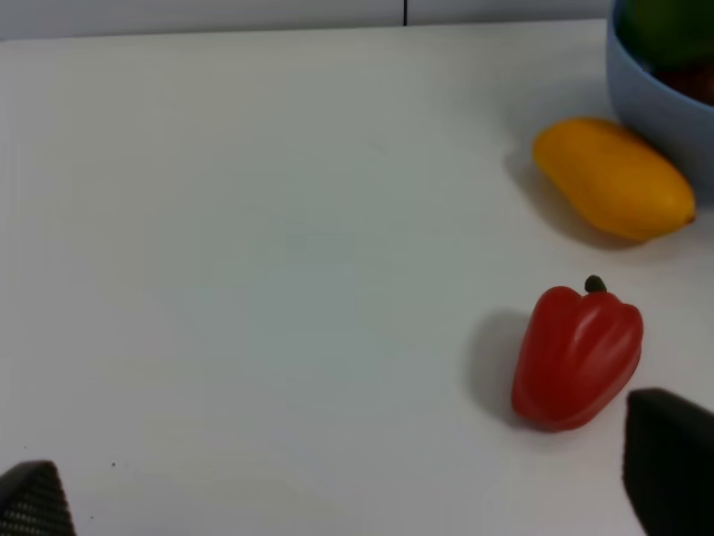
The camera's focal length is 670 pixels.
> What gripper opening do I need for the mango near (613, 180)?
5.8cm
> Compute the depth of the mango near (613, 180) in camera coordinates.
39.7cm
